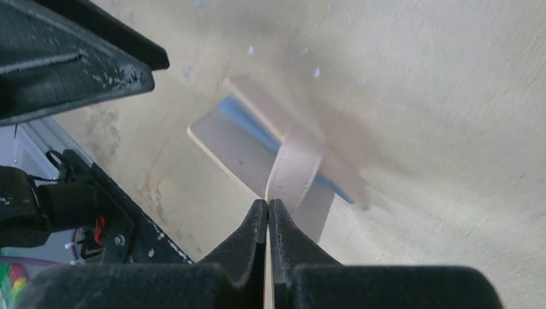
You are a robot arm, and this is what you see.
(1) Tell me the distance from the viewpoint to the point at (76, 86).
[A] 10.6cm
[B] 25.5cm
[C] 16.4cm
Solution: [C] 16.4cm
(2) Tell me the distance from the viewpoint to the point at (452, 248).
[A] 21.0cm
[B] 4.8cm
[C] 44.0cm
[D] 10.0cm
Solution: [A] 21.0cm
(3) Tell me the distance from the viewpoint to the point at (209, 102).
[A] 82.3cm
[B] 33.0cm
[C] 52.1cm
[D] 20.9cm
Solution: [B] 33.0cm
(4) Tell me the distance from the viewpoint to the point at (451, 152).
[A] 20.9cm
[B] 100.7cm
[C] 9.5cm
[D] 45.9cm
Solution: [A] 20.9cm
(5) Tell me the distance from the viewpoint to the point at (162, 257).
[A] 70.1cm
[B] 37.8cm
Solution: [B] 37.8cm
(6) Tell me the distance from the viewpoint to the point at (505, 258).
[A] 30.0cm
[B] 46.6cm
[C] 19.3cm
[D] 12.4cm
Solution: [C] 19.3cm
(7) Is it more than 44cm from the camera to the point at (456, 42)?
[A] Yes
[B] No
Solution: [B] No
